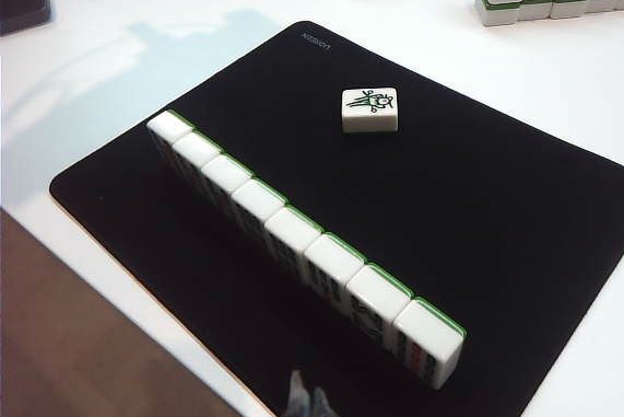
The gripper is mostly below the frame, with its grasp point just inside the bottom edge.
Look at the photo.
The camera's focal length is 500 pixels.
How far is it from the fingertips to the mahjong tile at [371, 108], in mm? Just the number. 315
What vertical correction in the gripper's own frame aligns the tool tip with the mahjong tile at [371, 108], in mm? down: 59
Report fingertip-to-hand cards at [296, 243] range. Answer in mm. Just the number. 194
